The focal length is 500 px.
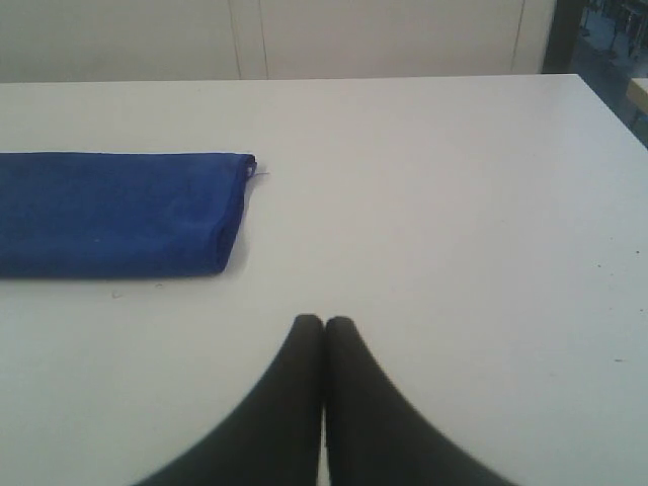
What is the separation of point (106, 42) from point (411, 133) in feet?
2.25

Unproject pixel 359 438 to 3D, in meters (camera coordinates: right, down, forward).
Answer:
(0.005, 0.030, 0.070)

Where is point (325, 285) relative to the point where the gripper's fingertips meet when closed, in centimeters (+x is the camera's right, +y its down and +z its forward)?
(0.3, 1.4, 24.5)

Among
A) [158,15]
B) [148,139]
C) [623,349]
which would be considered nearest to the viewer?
[623,349]

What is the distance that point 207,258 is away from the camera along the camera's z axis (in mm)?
369

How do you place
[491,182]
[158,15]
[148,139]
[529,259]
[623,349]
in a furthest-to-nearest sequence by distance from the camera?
[158,15] > [148,139] > [491,182] > [529,259] > [623,349]

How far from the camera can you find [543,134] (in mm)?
532

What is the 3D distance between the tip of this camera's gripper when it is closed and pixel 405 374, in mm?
196

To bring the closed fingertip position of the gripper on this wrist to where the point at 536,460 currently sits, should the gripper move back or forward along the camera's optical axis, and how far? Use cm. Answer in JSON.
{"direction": "forward", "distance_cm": 13.5}

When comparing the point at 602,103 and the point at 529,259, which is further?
the point at 602,103

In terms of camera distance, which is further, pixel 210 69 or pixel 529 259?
pixel 210 69

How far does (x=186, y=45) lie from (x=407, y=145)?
0.60 meters

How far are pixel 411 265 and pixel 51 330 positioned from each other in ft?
0.85

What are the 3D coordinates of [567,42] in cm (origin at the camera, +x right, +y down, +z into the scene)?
(47.0, -34.5, 96.8)

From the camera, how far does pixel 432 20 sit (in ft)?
3.04

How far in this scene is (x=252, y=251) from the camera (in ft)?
1.31

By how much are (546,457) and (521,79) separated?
52.1 centimetres

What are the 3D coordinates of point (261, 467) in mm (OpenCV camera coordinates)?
(-7, 30, 61)

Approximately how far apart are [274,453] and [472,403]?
24.7 cm

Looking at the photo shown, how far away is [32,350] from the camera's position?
330 mm

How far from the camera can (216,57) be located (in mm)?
962

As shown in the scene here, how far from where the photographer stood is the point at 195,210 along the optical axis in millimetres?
413

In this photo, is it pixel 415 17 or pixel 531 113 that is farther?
pixel 415 17

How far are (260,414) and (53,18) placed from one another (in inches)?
41.97

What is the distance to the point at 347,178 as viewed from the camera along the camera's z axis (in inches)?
18.95

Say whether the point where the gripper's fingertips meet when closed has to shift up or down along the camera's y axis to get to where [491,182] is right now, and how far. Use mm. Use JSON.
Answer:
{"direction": "up", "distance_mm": 68}

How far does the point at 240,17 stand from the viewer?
92.5 centimetres
